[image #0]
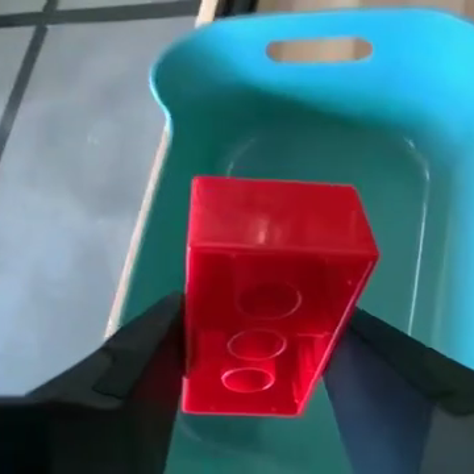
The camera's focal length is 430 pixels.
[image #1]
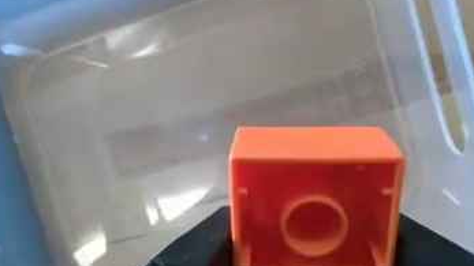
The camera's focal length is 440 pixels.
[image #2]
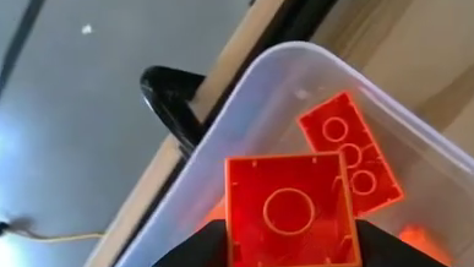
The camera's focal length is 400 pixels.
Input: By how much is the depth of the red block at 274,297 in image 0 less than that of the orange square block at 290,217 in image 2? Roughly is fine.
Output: 2 cm
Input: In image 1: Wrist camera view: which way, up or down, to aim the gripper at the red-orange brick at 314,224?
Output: Up
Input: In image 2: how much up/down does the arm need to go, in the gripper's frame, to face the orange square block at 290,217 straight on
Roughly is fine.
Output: 1 cm up
